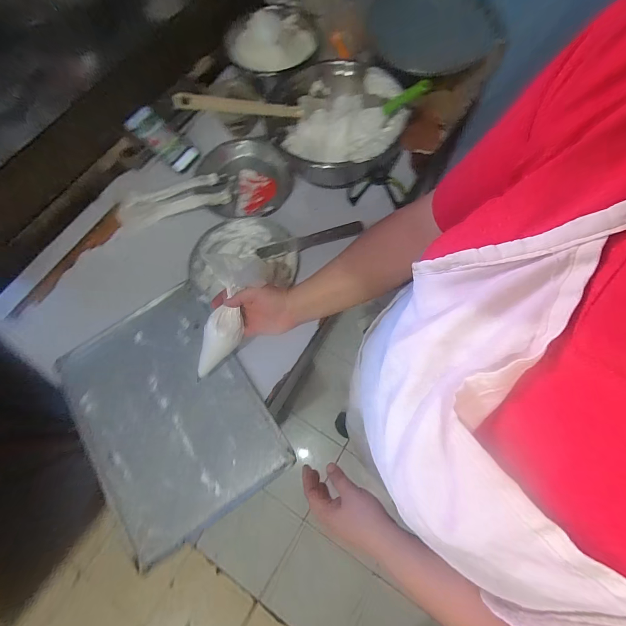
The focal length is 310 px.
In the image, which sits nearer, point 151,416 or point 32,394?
point 151,416

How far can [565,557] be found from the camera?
0.134 metres

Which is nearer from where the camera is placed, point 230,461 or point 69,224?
point 230,461

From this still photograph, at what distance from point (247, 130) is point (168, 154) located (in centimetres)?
23.1

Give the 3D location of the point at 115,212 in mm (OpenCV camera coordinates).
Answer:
(-500, -254, 792)

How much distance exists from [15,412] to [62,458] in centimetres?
22.6

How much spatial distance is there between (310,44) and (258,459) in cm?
105.8

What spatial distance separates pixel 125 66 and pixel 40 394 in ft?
3.550

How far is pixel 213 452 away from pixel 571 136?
661 mm

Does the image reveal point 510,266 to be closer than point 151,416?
Yes

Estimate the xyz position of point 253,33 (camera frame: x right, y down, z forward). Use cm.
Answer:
(-15.1, -71.7, 80.1)

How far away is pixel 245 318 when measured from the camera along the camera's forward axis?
540 millimetres

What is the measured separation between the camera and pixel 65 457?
1099 mm

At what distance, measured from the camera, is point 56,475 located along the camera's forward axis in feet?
3.571

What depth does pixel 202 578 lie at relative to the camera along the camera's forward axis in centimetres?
133.1

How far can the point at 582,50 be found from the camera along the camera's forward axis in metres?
0.187

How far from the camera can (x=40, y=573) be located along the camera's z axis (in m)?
1.414

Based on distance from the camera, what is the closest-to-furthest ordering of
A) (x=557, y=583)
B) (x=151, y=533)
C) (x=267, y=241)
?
(x=557, y=583) < (x=151, y=533) < (x=267, y=241)

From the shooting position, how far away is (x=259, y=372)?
653 mm

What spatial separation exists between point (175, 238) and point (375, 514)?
0.715m

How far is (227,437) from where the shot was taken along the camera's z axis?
0.612m

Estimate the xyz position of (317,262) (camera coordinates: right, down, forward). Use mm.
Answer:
(10, -120, 744)

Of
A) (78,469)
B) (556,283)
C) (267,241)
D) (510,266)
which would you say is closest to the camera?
(556,283)
